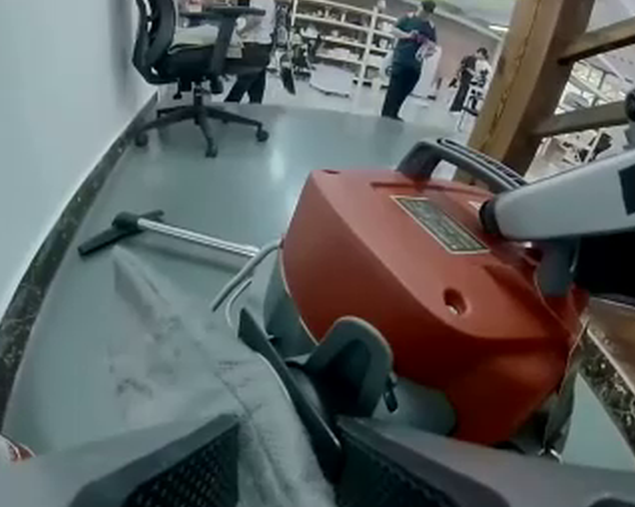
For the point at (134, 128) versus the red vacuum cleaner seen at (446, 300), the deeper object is the point at (134, 128).
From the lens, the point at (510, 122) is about 76 centimetres away.
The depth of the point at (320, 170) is 19 centimetres.
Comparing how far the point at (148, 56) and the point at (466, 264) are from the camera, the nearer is the point at (466, 264).
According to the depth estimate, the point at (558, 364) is 12 centimetres from the camera.
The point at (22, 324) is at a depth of 41 centimetres.
